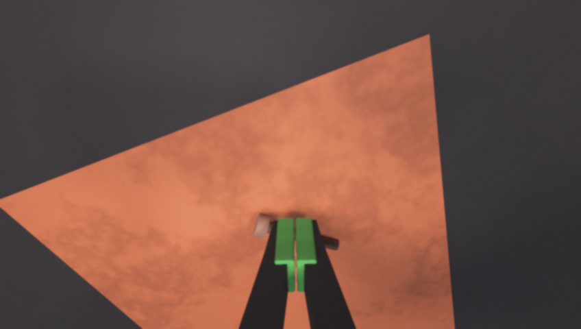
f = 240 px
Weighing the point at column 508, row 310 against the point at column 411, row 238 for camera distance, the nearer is the point at column 411, row 238.
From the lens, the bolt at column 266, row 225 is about 4 inches away.
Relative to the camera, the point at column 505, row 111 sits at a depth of 4 inches.
